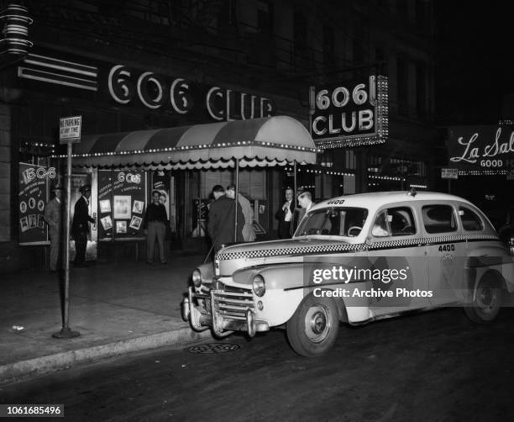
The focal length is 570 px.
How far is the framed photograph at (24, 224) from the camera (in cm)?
1307.8
